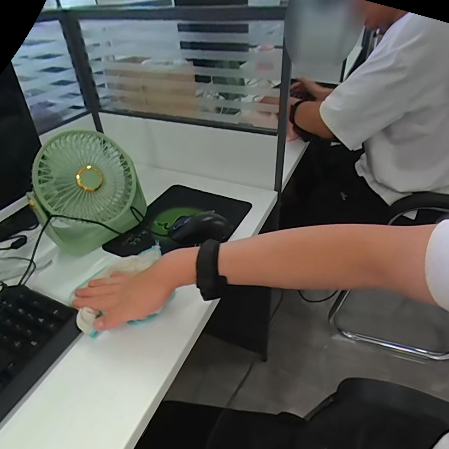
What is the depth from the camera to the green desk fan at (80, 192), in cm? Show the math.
Edge pixels: (54, 135), (112, 238)
Actual size across the line of sight ≈ 20.8 cm
Apparent size = √((112 − 54)² + (238 − 135)²) = 118 px
Focal length ≈ 320 px
Distance from the camera = focal length × actual size ÷ apparent size = 320 × 20.8 ÷ 118 = 56.4 cm
